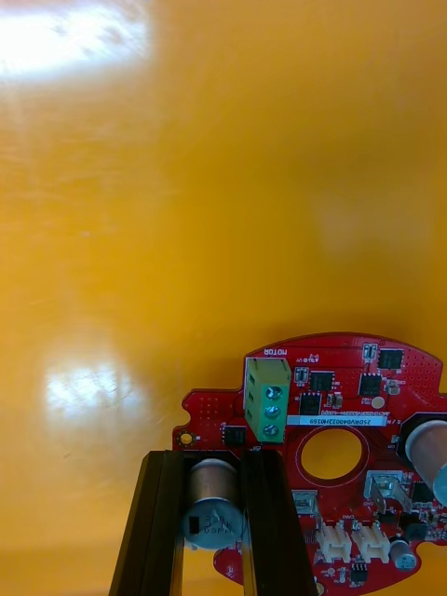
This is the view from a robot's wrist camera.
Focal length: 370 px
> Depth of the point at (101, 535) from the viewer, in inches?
6
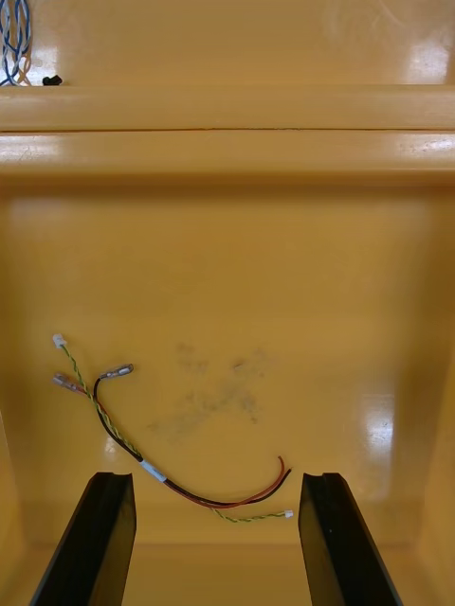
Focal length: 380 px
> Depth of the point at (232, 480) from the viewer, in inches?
11
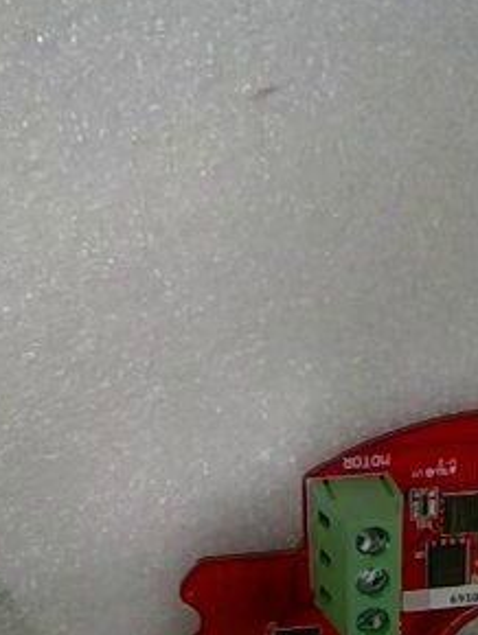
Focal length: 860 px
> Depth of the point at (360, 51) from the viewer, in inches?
4
